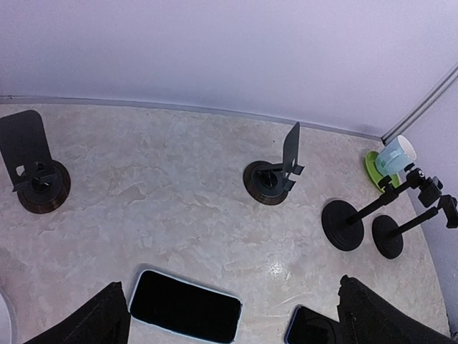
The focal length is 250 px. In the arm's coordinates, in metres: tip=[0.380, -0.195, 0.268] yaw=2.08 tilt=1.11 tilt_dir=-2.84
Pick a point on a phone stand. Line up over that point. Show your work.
Phone stand: pixel (40, 179)
Going straight down, the gripper lands at: (162, 315)
Gap right in the picture ≈ -0.191 m
Gap up in the picture ≈ 0.140 m
Picture right, in the arm's axes = (cos(yaw), sin(yaw)) = (cos(2.08), sin(2.08)) = (-0.487, 0.873)
Picture up, in the arm's axes = (-sin(yaw), cos(yaw)) = (-0.873, -0.487)
Move = gap right × picture right + gap up × picture up = -0.191 × (-0.487, 0.873) + 0.140 × (-0.873, -0.487) = (-0.029, -0.235) m
Target = tip + move = (0.380, -0.195) + (-0.029, -0.235) = (0.351, -0.430) m
Distance to move = √((-0.029)² + (-0.235)²) = 0.237 m
Lined up before moving (within 0.02 m)? 0.237 ≥ 0.02, so no
